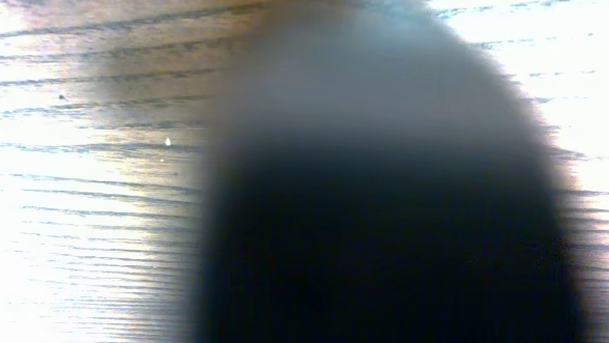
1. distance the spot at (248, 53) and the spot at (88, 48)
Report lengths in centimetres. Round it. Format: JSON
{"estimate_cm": 4}
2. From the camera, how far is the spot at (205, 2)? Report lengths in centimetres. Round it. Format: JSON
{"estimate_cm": 7}
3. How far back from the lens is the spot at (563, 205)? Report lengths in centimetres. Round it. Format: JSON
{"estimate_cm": 10}
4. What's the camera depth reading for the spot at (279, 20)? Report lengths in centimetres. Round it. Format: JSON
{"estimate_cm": 7}
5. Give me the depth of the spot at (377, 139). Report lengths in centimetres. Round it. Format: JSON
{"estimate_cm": 9}
